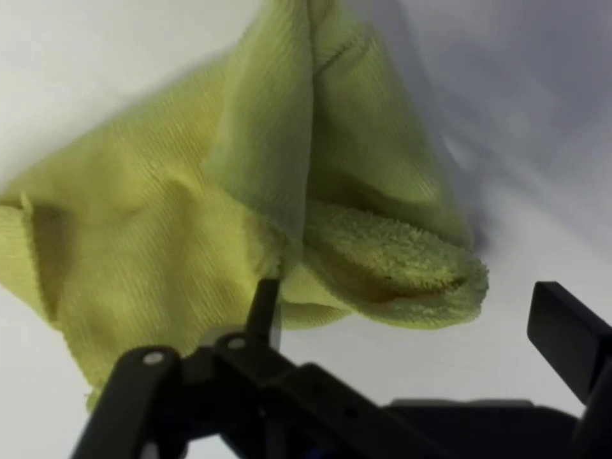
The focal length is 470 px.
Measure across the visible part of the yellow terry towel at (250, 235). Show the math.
Physical size: about 16.1 cm
Edges: (71, 351), (419, 127)
Size in the image = sqrt((419 - 71)^2 + (351 - 127)^2) = 414 px
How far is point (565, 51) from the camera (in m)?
0.186
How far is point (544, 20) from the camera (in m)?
0.180
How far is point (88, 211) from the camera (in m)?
0.190
